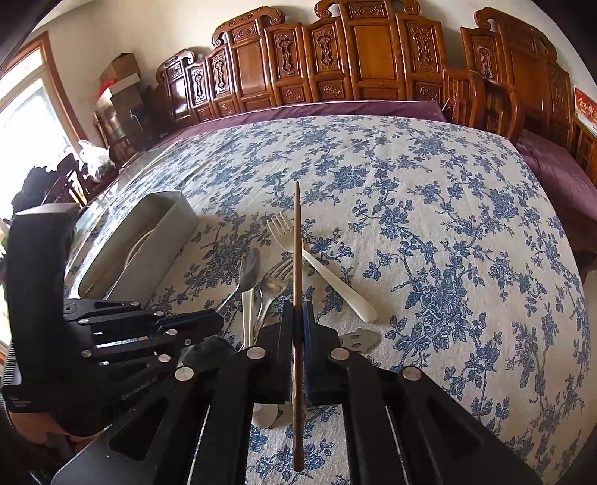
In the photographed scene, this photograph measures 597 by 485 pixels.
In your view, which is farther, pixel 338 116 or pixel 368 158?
pixel 338 116

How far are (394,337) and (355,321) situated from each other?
3.5cm

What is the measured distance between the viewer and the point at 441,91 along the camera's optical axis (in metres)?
0.700

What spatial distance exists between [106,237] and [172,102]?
1615mm

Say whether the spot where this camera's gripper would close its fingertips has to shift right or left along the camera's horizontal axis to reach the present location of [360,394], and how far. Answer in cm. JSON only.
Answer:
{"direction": "right", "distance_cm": 1.8}

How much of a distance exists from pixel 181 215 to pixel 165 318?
0.177m

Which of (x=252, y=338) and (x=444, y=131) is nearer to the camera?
(x=252, y=338)

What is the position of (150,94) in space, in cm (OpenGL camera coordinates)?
(-130.0, 139.3, -136.8)

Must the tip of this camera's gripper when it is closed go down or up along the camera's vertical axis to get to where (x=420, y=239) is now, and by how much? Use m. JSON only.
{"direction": "up", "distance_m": 0.049}

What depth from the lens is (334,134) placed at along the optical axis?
1.355 ft

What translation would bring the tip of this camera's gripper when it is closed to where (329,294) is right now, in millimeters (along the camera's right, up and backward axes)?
(27, -1, -70)

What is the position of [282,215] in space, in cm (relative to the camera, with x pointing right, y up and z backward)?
(-1.8, 4.5, -28.1)

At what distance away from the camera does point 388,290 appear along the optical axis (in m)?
0.188

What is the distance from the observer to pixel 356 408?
0.053m

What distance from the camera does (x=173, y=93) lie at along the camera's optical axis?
51.13 inches

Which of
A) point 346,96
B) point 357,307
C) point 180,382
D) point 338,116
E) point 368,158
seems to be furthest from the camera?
point 346,96

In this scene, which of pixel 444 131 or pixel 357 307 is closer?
pixel 357 307

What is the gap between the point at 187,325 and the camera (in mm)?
145

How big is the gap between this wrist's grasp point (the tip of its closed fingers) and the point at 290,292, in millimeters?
81

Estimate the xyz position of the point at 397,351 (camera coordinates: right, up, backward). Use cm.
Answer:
(7.7, -7.7, -15.3)

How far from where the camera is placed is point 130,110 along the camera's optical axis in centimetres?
118.7

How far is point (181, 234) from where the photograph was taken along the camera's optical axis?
284mm

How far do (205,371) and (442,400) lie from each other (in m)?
0.082

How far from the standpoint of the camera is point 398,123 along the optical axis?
0.406 meters

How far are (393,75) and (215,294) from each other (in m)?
1.151

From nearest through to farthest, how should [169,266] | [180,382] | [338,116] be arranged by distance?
1. [180,382]
2. [169,266]
3. [338,116]

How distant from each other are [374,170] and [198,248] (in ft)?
0.871
